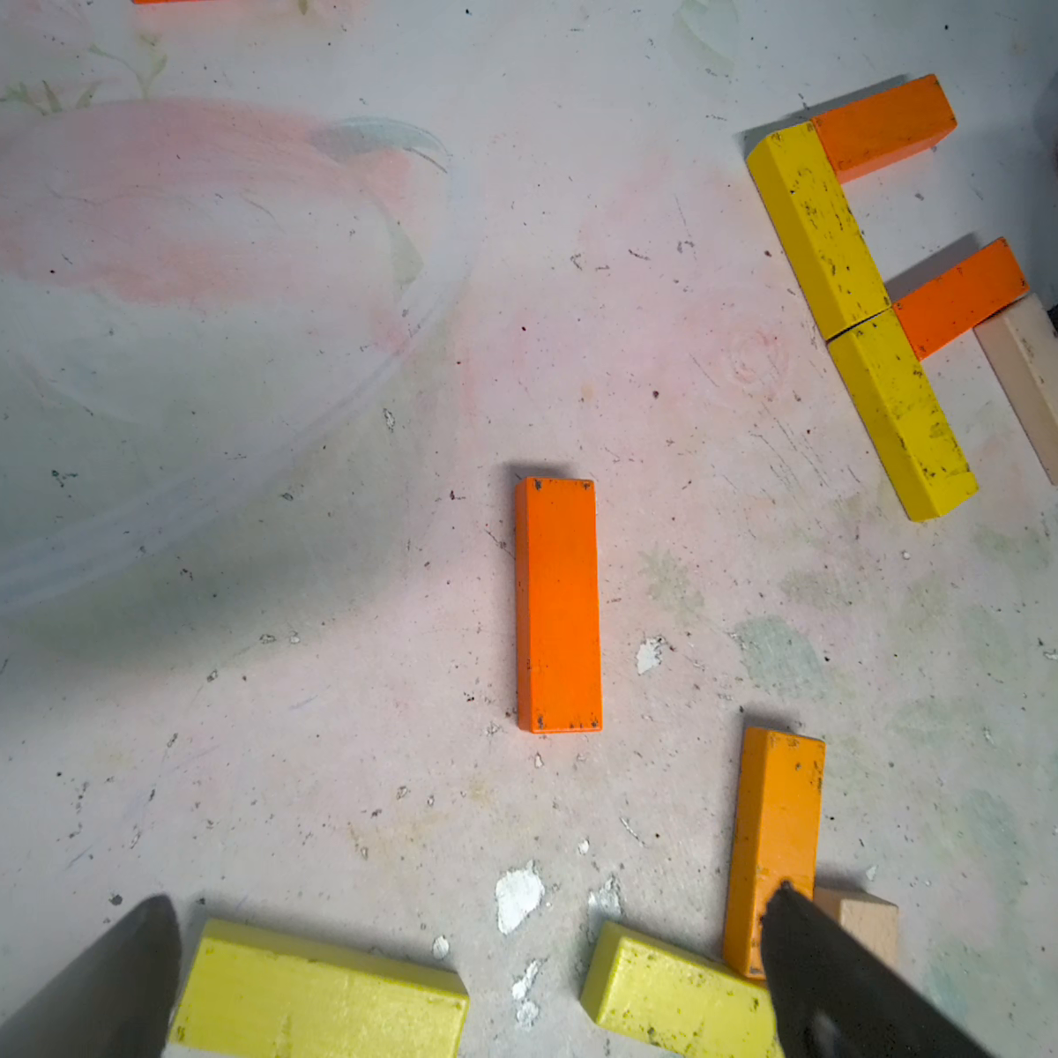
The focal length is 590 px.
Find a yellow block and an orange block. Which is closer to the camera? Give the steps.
Yellow block: at (791, 167), depth ≈ 26.5 cm
Orange block: at (555, 504), depth ≈ 22.1 cm
Comparison: 22.1 < 26.5
Closer to the camera: orange block
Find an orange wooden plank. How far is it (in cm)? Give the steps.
Pixel: (897, 122)
Opposite edges: (873, 95), (900, 159)
Apparent size = √((900 - 873)² + (159 - 95)²) = 69 px
Real size ≈ 3.1 cm
Depth = focal length × real size / apparent size = 590 × 3.1 / 69 = 26.5 cm
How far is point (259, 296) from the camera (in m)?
0.218
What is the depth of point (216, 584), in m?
0.204
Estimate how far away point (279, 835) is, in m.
0.201
